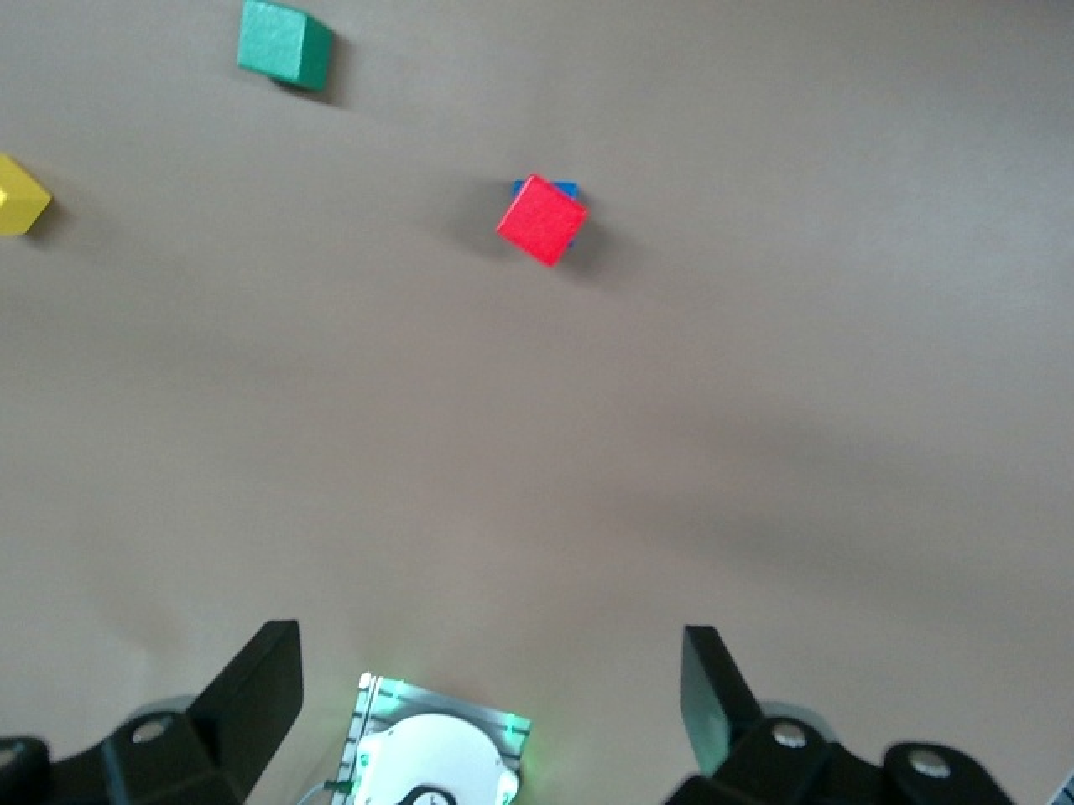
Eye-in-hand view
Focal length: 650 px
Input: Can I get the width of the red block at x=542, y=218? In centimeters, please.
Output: ~4.9cm
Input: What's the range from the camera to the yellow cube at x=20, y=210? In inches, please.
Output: ~21.8in
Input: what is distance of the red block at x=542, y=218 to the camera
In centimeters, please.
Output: ~46.6cm
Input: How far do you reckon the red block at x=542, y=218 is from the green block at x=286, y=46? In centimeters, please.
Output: ~23.3cm
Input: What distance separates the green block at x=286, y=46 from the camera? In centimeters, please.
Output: ~47.8cm
